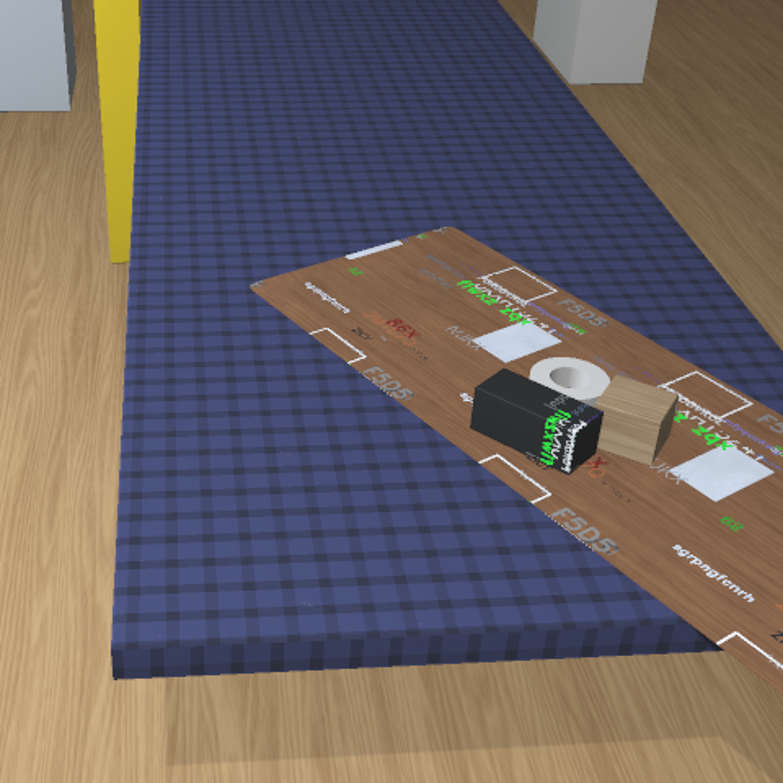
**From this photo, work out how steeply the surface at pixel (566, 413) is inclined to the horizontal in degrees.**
0 deg

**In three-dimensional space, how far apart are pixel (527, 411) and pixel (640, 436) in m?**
0.09m

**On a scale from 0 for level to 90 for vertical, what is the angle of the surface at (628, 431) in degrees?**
90 deg

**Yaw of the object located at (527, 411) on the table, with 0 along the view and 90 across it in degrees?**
55 deg

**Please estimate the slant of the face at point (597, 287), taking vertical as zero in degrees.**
90 deg

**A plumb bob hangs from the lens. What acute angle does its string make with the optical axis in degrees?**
57 deg

